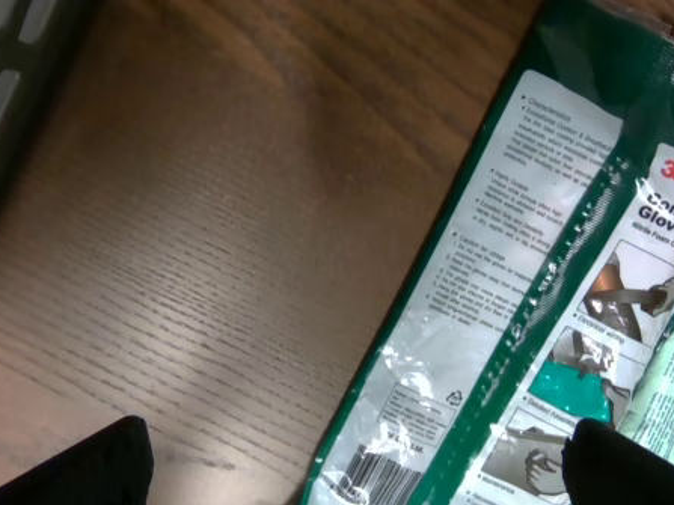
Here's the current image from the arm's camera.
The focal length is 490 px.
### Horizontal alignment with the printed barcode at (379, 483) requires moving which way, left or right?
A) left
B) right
B)

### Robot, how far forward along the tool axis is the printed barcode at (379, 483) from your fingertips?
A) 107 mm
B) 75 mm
A)

